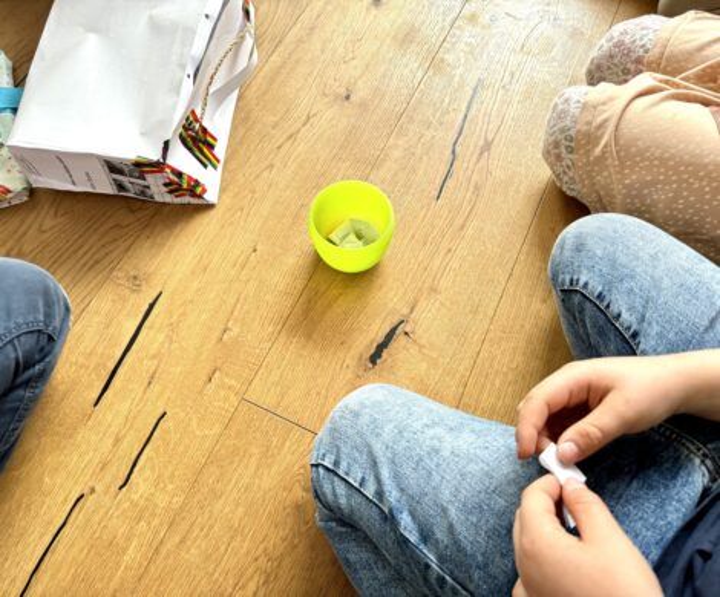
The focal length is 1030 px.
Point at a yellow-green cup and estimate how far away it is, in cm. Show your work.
Location: (345, 210)
Opposite edges: (346, 273), (354, 181)
Size in the image = sqrt((354 - 346)^2 + (273 - 181)^2) = 92 px
Actual size ≈ 9.0 cm
Depth = focal length * actual size / size in the image = 1030 * 9.0 / 92 = 100.8 cm
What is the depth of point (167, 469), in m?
0.928
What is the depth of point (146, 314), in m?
0.989
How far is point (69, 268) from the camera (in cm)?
100.9
